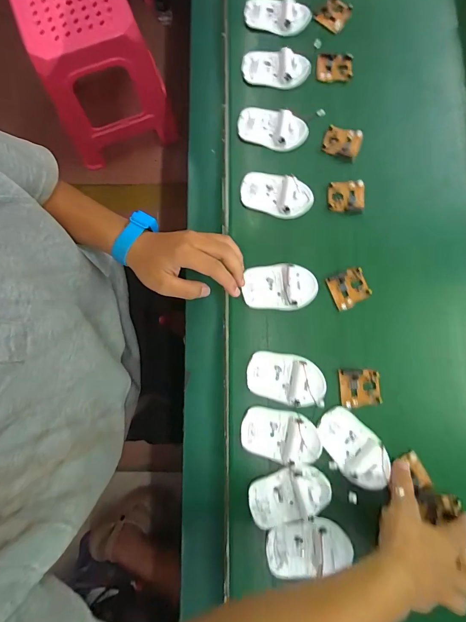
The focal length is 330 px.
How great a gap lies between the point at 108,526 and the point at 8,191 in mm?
1087

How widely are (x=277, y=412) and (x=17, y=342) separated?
0.313 metres

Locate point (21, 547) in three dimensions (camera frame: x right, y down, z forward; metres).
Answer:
(-0.152, 0.164, 0.251)

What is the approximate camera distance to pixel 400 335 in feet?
2.571

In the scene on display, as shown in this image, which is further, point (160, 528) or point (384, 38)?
point (160, 528)

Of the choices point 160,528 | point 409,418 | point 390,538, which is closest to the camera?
point 390,538

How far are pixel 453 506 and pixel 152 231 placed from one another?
48.8 centimetres

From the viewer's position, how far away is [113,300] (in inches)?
18.75

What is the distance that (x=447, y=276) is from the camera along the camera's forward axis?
68.3 centimetres

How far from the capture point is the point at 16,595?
0.232 m

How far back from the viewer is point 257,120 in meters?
0.449

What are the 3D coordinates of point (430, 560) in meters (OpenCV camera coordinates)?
(0.185, 0.230, 0.363)

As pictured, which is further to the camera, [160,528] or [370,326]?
[160,528]

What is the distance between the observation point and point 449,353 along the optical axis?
724 mm

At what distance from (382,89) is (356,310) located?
1.631ft

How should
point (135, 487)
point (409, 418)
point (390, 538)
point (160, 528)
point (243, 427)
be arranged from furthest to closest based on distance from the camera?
point (135, 487) → point (160, 528) → point (409, 418) → point (243, 427) → point (390, 538)

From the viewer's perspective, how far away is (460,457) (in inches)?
28.29

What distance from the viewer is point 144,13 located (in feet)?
3.971

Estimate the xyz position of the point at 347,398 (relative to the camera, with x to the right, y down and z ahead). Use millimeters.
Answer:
(144, 104, 449)

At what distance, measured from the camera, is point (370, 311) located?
811mm

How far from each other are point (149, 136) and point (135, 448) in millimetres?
1125

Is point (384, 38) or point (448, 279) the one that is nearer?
point (384, 38)

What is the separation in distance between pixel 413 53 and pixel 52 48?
89.9cm
